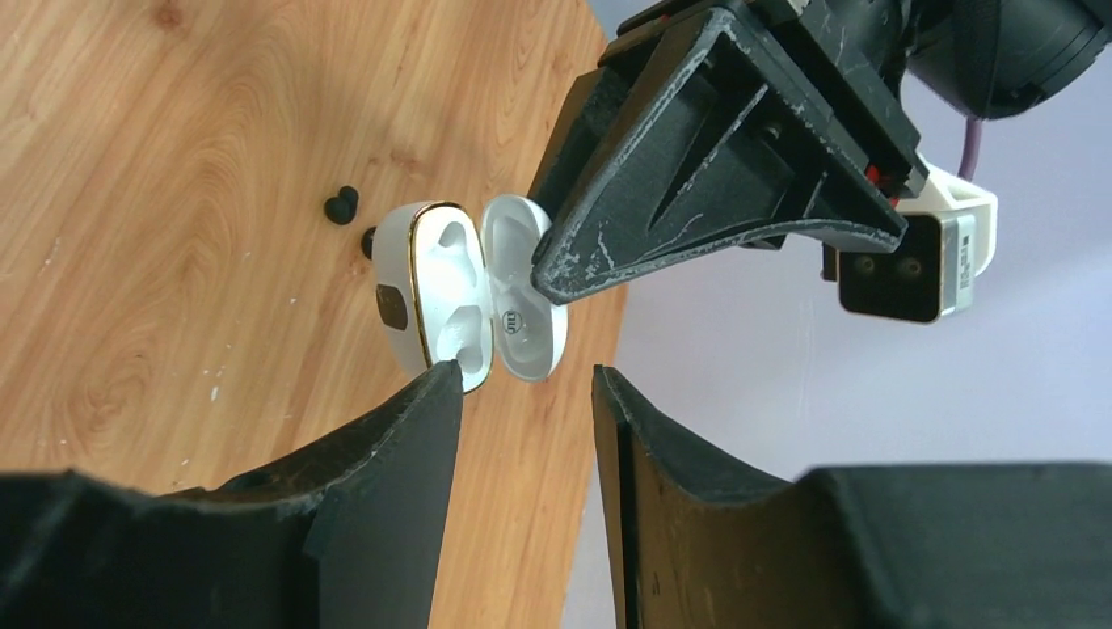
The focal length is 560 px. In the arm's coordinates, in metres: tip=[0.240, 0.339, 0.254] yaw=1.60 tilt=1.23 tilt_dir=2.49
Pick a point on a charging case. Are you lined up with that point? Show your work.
Charging case: pixel (464, 311)
Going straight down, the gripper lands at: (107, 337)
Gap right in the image ≈ -0.004 m
Gap up in the image ≈ 0.018 m
Image right, in the arm's axes = (cos(yaw), sin(yaw)) = (cos(1.60), sin(1.60)) = (-0.029, 1.000)
Image up, in the arm's axes = (-sin(yaw), cos(yaw)) = (-1.000, -0.029)
Move = gap right × image right + gap up × image up = -0.004 × (-0.029, 1.000) + 0.018 × (-1.000, -0.029) = (-0.018, -0.005) m
Target = tip + move = (0.240, 0.339) + (-0.018, -0.005) = (0.222, 0.334) m
Distance to move = √((-0.018)² + (-0.005)²) = 0.019 m
Lined up (within 0.02 m)? 0.019 < 0.02, so yes
